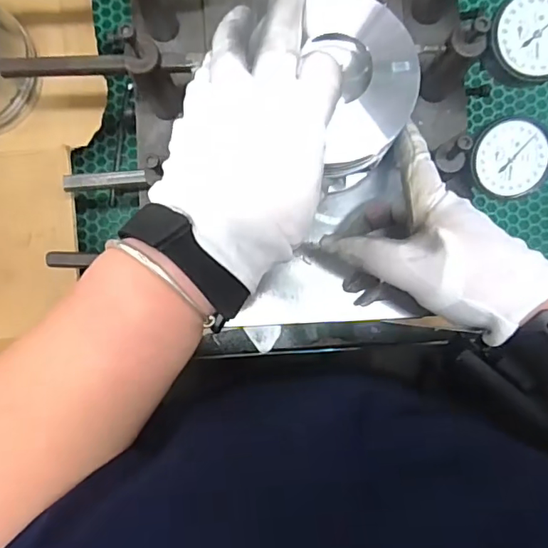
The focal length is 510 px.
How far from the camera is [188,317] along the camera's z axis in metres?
0.245

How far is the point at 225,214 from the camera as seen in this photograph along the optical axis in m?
0.242

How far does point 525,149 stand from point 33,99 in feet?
1.230

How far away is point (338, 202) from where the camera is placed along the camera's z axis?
0.382 meters

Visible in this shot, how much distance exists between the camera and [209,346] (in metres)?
0.507

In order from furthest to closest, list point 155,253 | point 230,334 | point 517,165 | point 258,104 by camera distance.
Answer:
point 230,334 > point 517,165 > point 258,104 > point 155,253

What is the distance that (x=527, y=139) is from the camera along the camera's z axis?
0.355 metres

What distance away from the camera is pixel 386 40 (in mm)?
295

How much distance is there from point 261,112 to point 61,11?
0.854 feet

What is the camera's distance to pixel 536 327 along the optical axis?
0.271m

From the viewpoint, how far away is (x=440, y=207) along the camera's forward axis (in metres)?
0.299

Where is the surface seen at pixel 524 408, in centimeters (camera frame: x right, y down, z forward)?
(14.5, 7.9, 30.3)

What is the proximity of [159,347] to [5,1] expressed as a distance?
344 mm

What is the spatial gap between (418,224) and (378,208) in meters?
0.051

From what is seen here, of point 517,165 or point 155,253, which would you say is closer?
point 155,253

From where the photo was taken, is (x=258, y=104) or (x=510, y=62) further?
(x=510, y=62)

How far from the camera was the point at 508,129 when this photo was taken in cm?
35.3

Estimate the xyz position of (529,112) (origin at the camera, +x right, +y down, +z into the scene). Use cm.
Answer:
(26.0, -16.5, 53.8)

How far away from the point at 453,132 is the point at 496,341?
18.3 centimetres

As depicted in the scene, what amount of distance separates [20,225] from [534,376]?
1.251 ft

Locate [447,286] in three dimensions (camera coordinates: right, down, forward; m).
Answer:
(0.092, 0.007, 0.280)

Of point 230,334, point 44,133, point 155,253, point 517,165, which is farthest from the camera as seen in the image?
point 230,334
